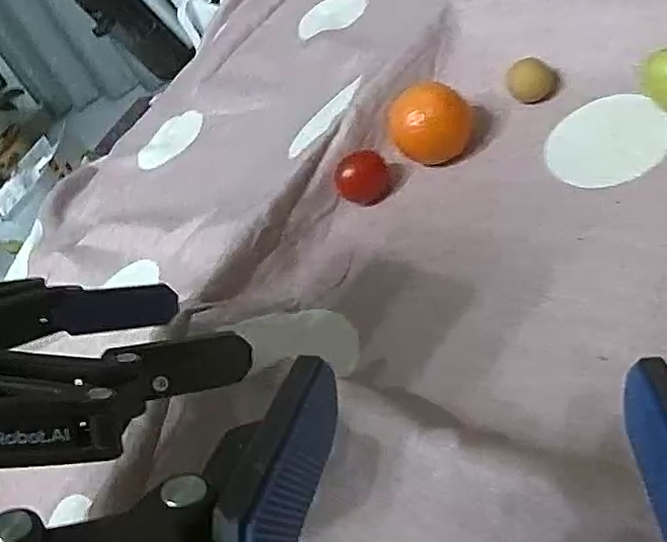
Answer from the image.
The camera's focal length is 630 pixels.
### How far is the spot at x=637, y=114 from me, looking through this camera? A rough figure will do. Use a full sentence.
The estimated depth of the spot at x=637, y=114 from the camera is 287 millimeters.

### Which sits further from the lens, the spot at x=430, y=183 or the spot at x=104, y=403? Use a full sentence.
Of the spot at x=104, y=403 and the spot at x=430, y=183, the one with the larger depth is the spot at x=430, y=183.

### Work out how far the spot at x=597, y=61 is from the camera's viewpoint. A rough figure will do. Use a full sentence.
The camera is separated from the spot at x=597, y=61 by 318 millimeters.

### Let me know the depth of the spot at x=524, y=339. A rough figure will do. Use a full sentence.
The spot at x=524, y=339 lies at roughly 242 millimeters from the camera.

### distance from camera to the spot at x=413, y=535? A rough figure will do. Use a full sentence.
From the lens, the spot at x=413, y=535 is about 195 millimeters away.

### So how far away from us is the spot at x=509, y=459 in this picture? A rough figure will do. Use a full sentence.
The spot at x=509, y=459 appears at a camera distance of 181 millimeters.

